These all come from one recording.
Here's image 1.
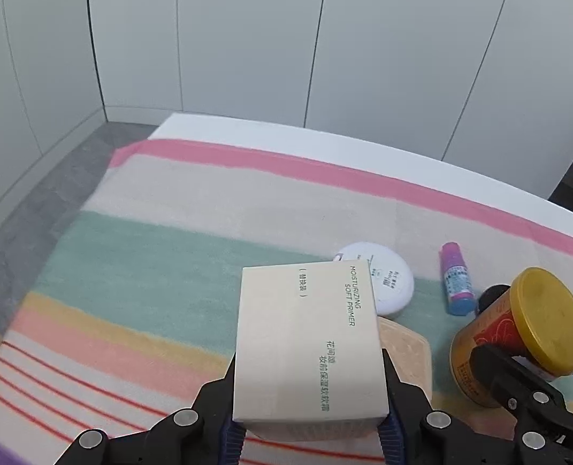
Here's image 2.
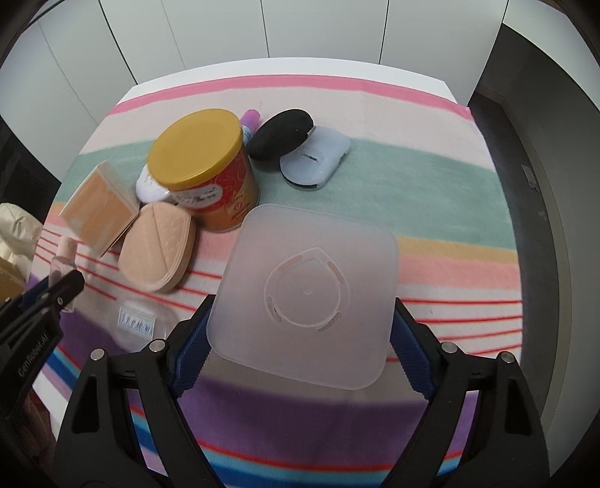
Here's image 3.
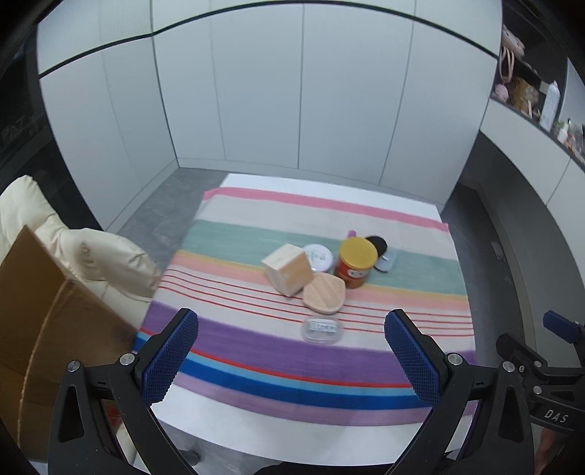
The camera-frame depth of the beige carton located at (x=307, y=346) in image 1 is 0.088m.
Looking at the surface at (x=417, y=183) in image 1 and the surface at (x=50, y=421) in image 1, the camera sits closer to the surface at (x=50, y=421) in image 1.
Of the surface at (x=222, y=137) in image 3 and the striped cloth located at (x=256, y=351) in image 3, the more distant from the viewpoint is the surface at (x=222, y=137) in image 3.
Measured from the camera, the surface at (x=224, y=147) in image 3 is 1.245m away.
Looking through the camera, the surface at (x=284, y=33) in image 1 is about 0.859m away.
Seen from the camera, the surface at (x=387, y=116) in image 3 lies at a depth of 0.860m.
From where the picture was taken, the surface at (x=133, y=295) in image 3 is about 0.359m away.
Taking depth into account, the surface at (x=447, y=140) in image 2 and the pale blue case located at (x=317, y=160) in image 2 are 0.138m apart.
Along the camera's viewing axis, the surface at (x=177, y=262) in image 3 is 0.366m out.
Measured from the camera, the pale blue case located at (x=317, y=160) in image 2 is 0.164m away.
